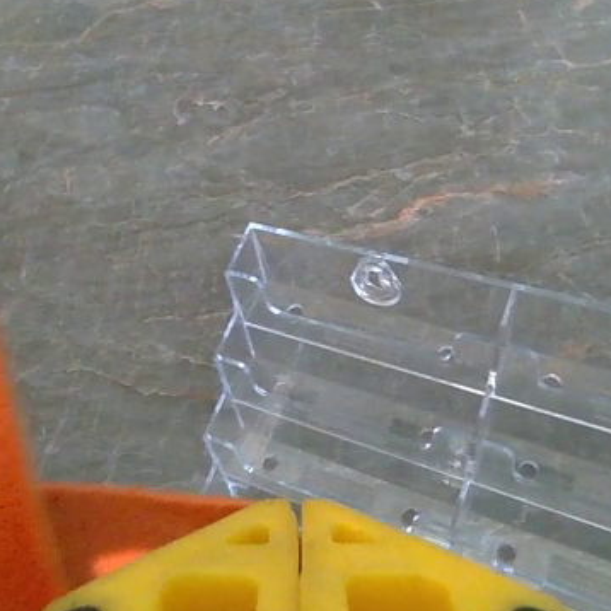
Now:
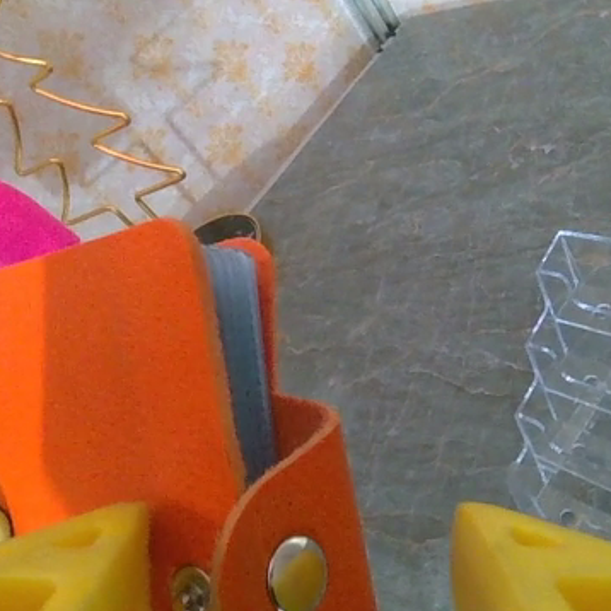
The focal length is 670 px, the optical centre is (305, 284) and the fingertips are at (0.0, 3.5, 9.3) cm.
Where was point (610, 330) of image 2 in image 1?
[303, 336]
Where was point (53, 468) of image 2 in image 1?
out of view
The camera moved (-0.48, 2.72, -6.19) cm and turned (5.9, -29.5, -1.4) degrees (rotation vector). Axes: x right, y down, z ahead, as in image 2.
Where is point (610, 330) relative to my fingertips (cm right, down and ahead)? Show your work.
Same point in image 1: (303, 336)
Lens distortion: small
Without the rotation = (303, 336) rotated by (-5.9, 29.5, 1.4) degrees = (682, 426)
Parallax in y = 426 − 330 = 96 px
Pixels from centre = 426 − 284 = 142 px
Depth = (focal length × move down − pixels from centre × move ahead) / parallax = (670 × 2.72 − 142 × (-6.19)) / 96 = (1822.4 − (-878.98)) / 96 = 2701.38 / 96 = 28.1 cm
Right of the camera = (x − centre x) × depth / focal length = (610 − 305) × 28.1 / 670 = 12.8 cm
Down from the camera = (y − centre y) × depth / focal length = (330 − 284) × 28.1 / 670 = 1.9 cm
From the fingertips = (right, down, depth) − fingertips = (12.8, 1.9, 28.1) − (0.0, 3.5, 9.3) = (12.8, -1.6, 18.8) cm
Between the fingers? no
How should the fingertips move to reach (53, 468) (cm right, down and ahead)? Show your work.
Same point in image 1: out of view, so can't triangulate
Depth ≈ 10.7 cm
Right of the camera = (x − centre x) × depth / focal length = (53 − 305) × 10.7 / 670 = -4.0 cm
Down from the camera = (y − centre y) × depth / focal length = (468 − 284) × 10.7 / 670 = 2.9 cm
From the fingertips = (right, down, depth) − fingertips = (-4.0, 2.9, 10.7) − (0.0, 3.5, 9.3) = (-4.0, -0.6, 1.4) cm
Between the fingers? maybe
